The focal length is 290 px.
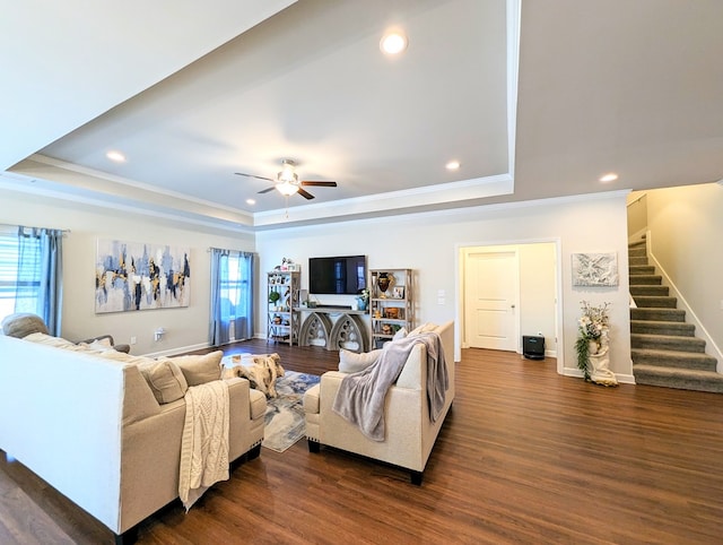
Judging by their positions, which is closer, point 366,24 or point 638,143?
point 366,24

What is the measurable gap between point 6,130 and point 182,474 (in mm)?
3184

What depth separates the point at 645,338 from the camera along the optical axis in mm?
4410

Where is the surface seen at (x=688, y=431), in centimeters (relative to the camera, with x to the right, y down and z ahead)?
(309, 150, 276)

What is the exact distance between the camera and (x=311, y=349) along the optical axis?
6.05 metres

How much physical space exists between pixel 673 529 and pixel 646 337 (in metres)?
3.72

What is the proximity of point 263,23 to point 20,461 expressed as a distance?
3520mm

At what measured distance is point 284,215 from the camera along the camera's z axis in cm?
606

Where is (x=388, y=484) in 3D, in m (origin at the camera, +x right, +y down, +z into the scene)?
(0.19, 1.51, 2.08)

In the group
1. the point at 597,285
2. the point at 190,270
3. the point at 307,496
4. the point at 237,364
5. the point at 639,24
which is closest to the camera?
the point at 639,24

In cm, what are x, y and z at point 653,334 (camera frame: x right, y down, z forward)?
(454, 96, 454)

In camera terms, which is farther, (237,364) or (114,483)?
(237,364)

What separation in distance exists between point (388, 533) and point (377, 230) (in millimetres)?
4822

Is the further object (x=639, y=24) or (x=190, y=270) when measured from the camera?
(x=190, y=270)

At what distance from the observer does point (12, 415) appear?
7.25 ft

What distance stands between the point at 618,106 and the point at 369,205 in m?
3.57

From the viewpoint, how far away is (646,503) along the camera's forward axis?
1890 mm

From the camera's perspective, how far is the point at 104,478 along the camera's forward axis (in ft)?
5.18

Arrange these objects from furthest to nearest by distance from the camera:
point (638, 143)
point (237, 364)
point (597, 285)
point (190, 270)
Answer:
point (190, 270), point (597, 285), point (237, 364), point (638, 143)

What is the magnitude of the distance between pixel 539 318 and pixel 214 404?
19.1 ft

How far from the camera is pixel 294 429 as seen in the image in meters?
2.84

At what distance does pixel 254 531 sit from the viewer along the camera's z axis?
1.68m

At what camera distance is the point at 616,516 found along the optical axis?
5.87 ft
